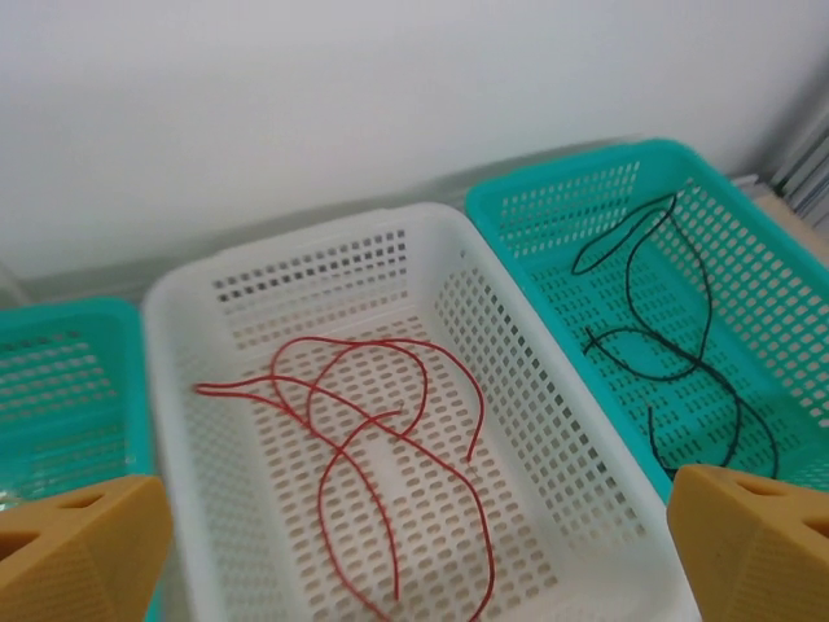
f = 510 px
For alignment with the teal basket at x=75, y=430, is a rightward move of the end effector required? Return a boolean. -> False
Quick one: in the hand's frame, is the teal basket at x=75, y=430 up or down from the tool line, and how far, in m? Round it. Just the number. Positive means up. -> -0.19
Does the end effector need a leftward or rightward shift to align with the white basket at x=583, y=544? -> right
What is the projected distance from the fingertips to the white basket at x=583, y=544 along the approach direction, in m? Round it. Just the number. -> 0.17
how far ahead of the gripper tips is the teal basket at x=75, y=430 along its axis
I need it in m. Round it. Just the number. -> 0.25
